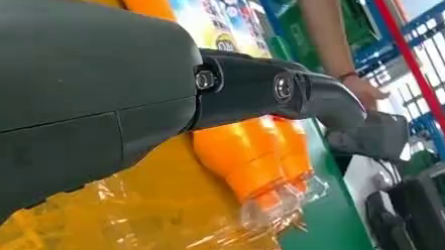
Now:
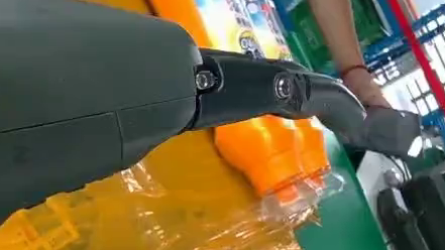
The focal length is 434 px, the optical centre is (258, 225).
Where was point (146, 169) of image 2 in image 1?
[119, 176]
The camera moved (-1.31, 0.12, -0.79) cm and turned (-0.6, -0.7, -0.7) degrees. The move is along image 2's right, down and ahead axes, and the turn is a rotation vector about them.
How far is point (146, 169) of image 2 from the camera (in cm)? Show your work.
Match in image 1: (119, 176)
Lens distortion: small
Without the rotation = (119, 176) rotated by (0.6, 0.7, 0.7) degrees = (125, 170)
Parallax in x = 125 − 146 = -21 px
Pixels from centre = 125 − 258 = -133 px
Depth = (focal length × move right − pixels from centre × move ahead) ÷ parallax = (434 × (-1.31) − (-133) × (-0.79)) ÷ (-21) = (-568.54 − 105.07) ÷ (-21) = -673.61 ÷ (-21) = 32.1 cm
